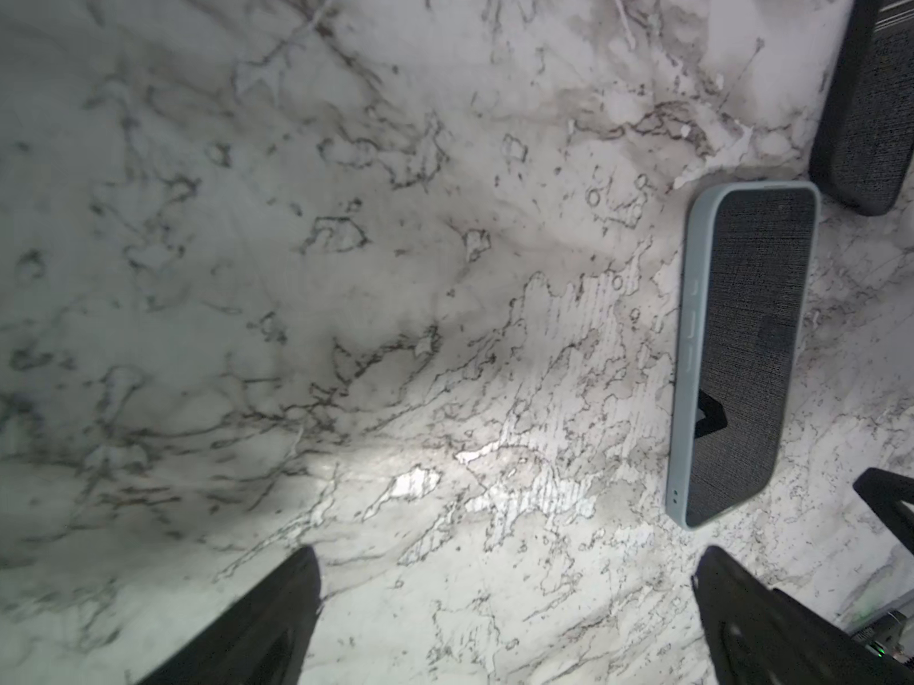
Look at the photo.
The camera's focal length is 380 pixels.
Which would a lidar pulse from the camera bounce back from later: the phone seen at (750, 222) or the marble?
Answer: The phone.
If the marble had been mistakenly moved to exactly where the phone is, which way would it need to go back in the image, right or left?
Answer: Left.
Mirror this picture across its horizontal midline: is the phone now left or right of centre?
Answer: Right.
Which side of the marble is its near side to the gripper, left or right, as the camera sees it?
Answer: Right.
